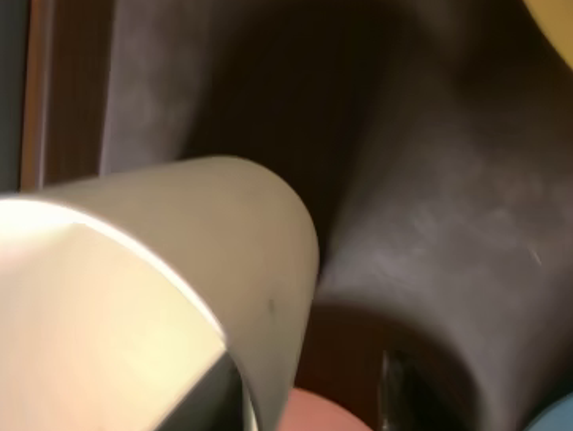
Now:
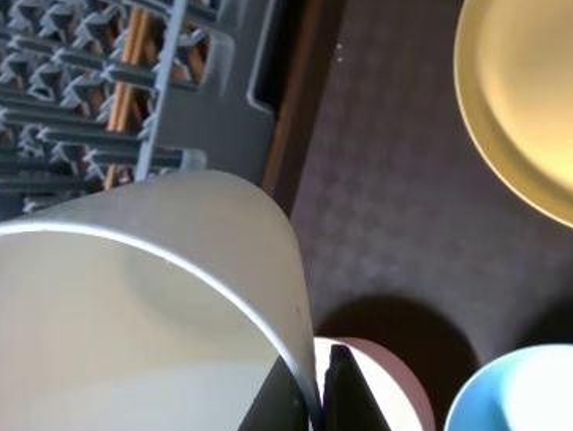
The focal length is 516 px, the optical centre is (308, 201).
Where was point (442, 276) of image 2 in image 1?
[416, 265]
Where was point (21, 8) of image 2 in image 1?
out of view
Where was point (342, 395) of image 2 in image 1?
on the gripper
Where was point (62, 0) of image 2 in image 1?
out of view
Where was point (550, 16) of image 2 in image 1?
out of view
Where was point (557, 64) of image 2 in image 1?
out of view
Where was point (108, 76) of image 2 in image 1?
out of view
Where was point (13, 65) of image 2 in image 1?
out of view
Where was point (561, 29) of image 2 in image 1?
out of view
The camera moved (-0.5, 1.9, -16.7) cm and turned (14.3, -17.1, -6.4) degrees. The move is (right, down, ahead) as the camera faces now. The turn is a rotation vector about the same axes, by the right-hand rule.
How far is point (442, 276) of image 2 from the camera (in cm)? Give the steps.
In image 1: (416, 265)
Lens distortion: small
With the camera's turn undone = (416, 265) rotated by (-14.3, 17.1, 6.4) degrees = (591, 445)
Shift in y = 445 - 276 = 169 px
Pixels from centre = 445 - 201 = 244 px
Depth = (focal length * move down - pixels from centre * move ahead) / shift = (516 * 1.9 - 244 * (-16.7)) / 169 = (980.4 - (-4074.8)) / 169 = 5055.2 / 169 = 29.9 cm
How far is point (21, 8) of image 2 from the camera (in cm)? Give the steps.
In image 1: out of view, so can't triangulate
Depth ≈ 47.5 cm
